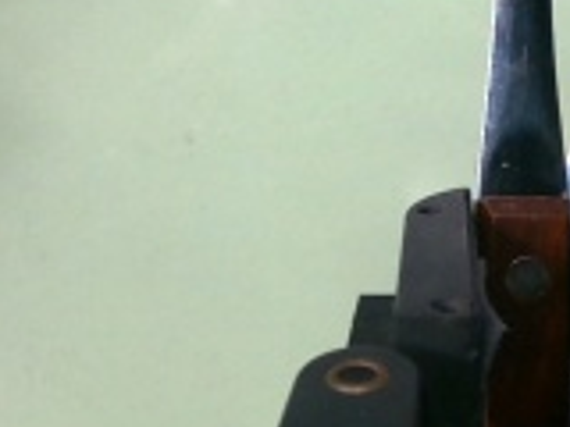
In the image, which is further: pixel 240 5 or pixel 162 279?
pixel 240 5

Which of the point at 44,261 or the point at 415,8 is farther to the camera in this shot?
the point at 44,261

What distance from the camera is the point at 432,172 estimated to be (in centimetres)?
22.5

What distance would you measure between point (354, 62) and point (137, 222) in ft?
0.31

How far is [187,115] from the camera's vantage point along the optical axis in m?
0.30

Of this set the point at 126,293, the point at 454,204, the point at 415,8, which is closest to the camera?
the point at 454,204

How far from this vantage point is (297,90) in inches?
10.62

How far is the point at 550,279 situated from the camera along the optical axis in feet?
0.29

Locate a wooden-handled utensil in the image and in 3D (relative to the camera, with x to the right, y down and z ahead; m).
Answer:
(521, 87), at (0.031, -0.017, 0.099)

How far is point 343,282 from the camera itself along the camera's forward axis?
22.9 cm

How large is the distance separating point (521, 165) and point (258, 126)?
18.1 centimetres

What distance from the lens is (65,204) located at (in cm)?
31.7

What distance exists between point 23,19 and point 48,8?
1.6 cm

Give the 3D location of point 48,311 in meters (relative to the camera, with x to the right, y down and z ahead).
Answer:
(-0.080, 0.034, 0.298)

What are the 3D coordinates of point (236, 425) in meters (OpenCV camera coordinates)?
(-0.013, 0.061, 0.233)

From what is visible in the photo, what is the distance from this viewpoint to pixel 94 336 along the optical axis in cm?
28.0

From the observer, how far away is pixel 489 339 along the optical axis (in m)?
0.08
